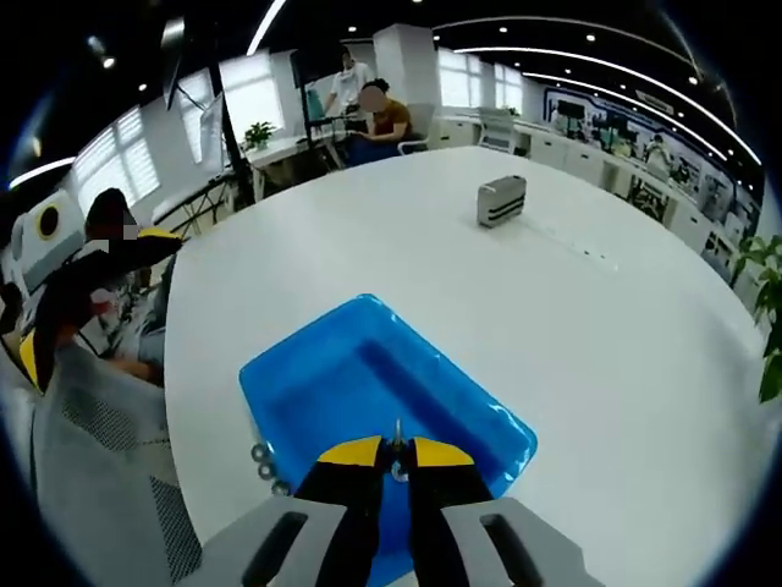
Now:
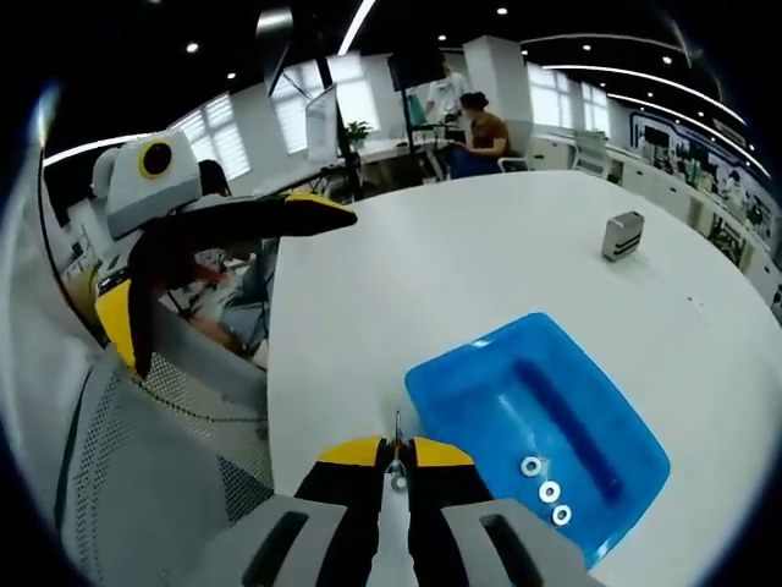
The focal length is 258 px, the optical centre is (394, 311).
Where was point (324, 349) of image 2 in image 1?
[204, 358]
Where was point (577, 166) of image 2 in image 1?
[482, 143]
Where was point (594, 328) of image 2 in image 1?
[458, 298]
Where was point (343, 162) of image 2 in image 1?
[231, 170]
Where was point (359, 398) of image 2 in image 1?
[230, 397]
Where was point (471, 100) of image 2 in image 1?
[371, 89]
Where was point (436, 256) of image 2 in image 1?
[303, 252]
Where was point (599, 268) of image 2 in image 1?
[474, 237]
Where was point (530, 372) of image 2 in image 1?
[376, 352]
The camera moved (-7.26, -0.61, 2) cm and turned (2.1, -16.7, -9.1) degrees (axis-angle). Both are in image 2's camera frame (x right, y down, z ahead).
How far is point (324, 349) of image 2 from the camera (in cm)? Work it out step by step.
Match in image 1: (204, 358)
Lens distortion: too large to triangulate
Depth by eye ~ 26.3 cm
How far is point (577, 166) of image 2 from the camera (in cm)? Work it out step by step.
Match in image 1: (482, 143)
Lens distortion: too large to triangulate
Depth by eye ~ 185.0 cm
